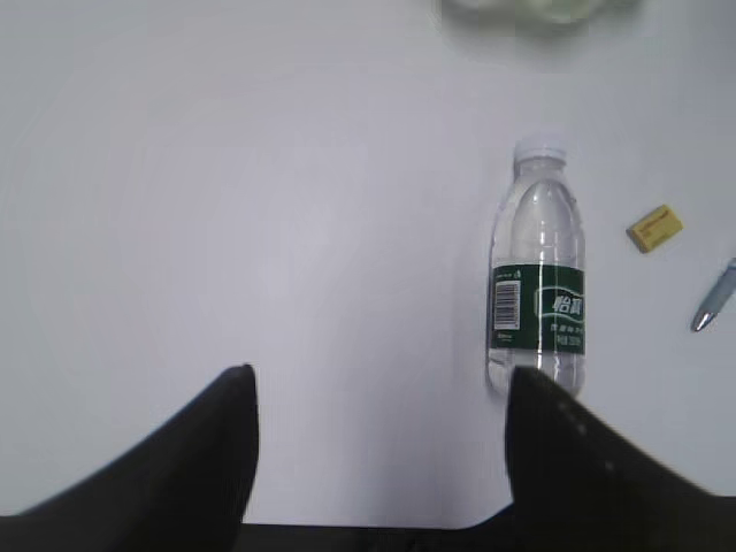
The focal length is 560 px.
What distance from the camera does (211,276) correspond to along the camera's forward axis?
1.343 feet

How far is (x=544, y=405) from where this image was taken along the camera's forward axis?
0.10m

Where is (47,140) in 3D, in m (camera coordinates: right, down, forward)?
(-0.238, -0.086, 0.424)

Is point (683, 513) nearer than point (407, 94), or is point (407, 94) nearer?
point (683, 513)

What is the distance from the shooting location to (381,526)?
0.38 meters

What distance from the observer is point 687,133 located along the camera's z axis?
0.44 m

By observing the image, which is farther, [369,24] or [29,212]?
[369,24]

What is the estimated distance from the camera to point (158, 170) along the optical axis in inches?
16.64

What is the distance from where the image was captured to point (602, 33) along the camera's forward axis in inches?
17.77

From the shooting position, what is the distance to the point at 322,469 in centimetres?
38.7

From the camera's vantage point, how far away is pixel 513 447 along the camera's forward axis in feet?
0.37

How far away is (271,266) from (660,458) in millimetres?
303

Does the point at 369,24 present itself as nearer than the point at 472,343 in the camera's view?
No

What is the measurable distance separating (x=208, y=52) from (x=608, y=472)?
0.44 m

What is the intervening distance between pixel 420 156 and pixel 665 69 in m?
0.21

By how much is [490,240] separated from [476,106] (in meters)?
0.11

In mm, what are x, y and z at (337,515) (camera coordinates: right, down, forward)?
(-21, 174, 381)
